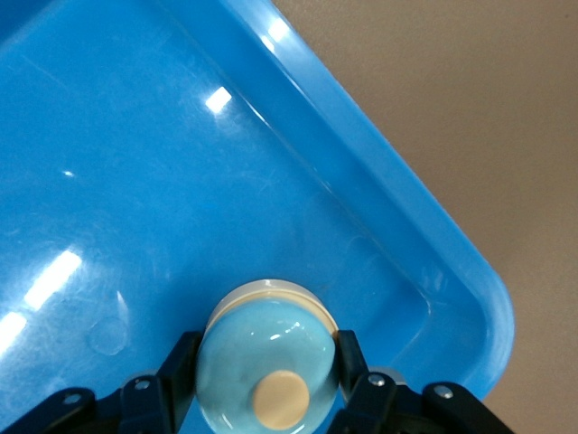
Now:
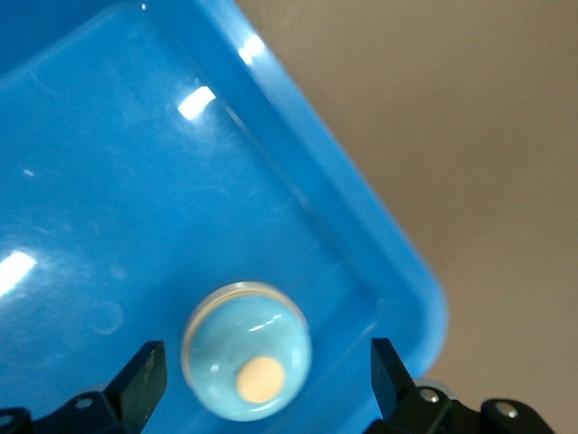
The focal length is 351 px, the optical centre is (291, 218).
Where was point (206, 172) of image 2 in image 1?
[211, 163]
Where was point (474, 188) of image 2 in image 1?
[539, 159]
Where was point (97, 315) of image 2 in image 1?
[101, 334]
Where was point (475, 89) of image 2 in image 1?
[537, 35]
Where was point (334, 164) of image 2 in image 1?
[363, 141]
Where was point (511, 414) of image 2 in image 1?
on the gripper
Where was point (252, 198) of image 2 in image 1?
[267, 190]
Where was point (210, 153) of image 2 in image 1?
[215, 140]
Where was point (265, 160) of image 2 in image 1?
[279, 144]
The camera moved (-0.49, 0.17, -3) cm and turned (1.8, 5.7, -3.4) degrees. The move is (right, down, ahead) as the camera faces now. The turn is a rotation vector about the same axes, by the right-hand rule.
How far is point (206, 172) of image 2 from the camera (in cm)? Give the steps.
Match in image 1: (211, 163)
Lens distortion: small
Without the rotation = (211, 163) rotated by (-1.8, -5.7, 3.4) degrees = (177, 167)
Shift in x = 177 - 206 = -29 px
Pixels from centre = 177 - 291 = -114 px
Depth = (focal length × move right - pixels from centre × move ahead) / shift = (351 × (-0.49) - (-114) × (-3)) / (-29) = (-171.99 - 342) / (-29) = -513.99 / (-29) = 17.7 cm
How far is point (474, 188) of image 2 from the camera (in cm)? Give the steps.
Match in image 1: (539, 159)
Lens distortion: small
Without the rotation = (539, 159) rotated by (-1.8, -5.7, 3.4) degrees = (492, 186)
Shift in x = 492 - 474 = 18 px
Pixels from centre = 492 - 291 = 201 px
Depth = (focal length × move right - pixels from centre × move ahead) / shift = (351 × (-0.49) - 201 × (-3)) / 18 = (-171.99 - (-603)) / 18 = 431.01 / 18 = 23.9 cm
